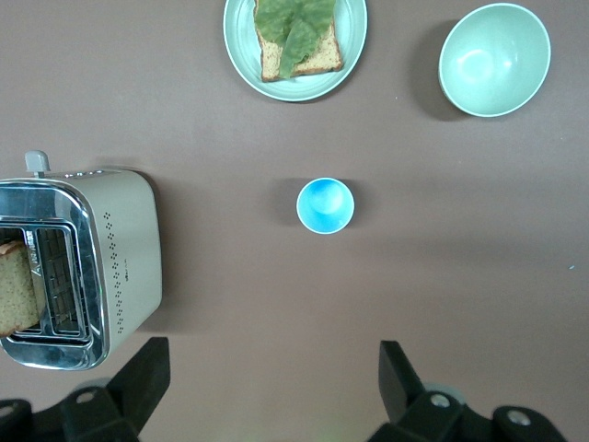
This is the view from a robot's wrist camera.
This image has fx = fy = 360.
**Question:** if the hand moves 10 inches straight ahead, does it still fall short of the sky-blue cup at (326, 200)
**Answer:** Yes

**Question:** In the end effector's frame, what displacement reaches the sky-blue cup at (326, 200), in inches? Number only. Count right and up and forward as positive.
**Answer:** (2.1, 2.6, 15.7)

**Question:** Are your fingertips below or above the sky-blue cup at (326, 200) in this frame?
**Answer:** Below

